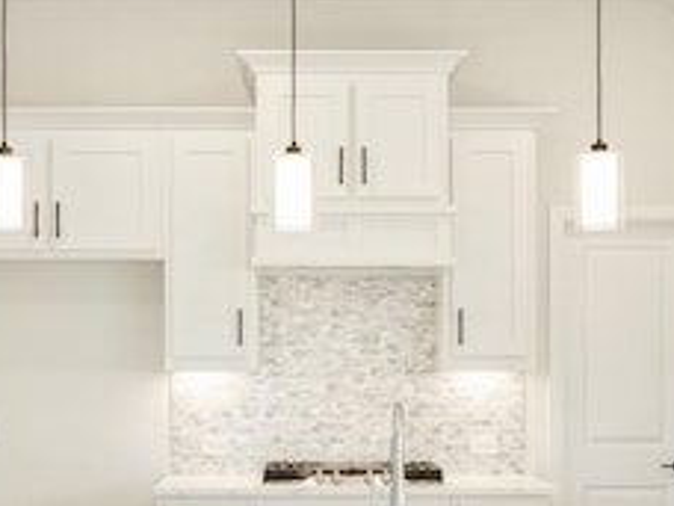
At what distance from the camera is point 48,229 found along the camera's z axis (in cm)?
533

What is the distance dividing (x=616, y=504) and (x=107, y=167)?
2.68 m

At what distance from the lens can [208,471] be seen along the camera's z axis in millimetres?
5551

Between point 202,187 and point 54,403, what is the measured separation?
120 cm

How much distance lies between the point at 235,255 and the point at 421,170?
2.83 ft

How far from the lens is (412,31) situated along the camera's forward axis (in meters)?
5.80

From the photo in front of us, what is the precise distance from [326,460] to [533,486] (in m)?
0.96

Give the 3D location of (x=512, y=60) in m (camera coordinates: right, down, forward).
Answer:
(0.79, -0.86, 5.81)

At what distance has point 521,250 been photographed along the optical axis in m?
5.37

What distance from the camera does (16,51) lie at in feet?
18.8

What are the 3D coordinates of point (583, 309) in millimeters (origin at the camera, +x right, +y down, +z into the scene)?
(1106, 257, 5684)

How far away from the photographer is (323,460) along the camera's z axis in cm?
557

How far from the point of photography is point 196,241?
17.5 ft

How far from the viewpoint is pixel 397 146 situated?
5.25m

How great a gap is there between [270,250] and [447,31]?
1.38 metres

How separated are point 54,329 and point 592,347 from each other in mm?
2417

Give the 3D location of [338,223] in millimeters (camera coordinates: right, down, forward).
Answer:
(4, -118, 5225)

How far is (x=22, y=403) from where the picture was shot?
5567mm
